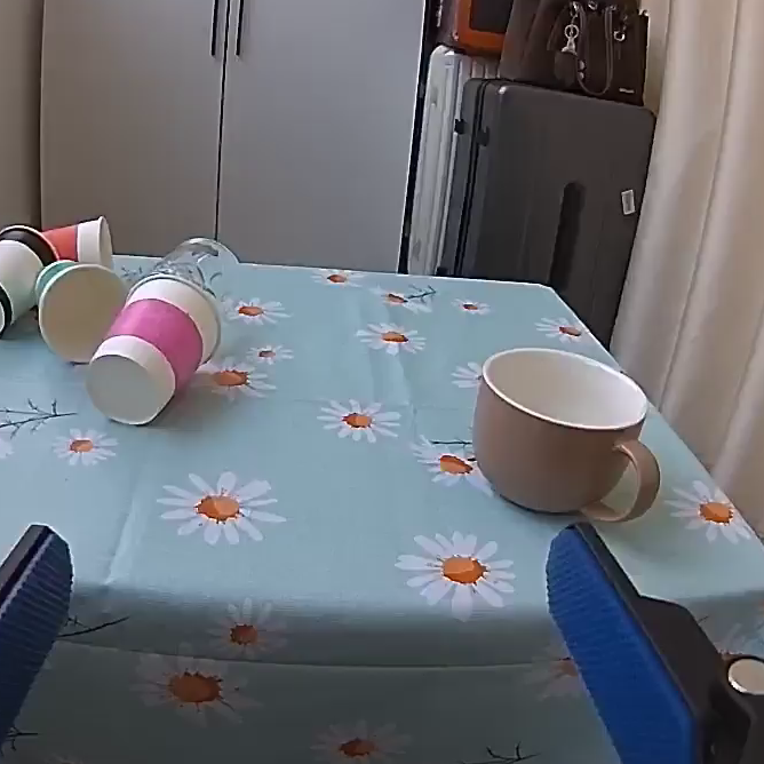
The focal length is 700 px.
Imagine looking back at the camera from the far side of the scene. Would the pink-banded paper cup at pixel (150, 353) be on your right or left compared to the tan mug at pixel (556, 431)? right
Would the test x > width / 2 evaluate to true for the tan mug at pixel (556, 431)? yes
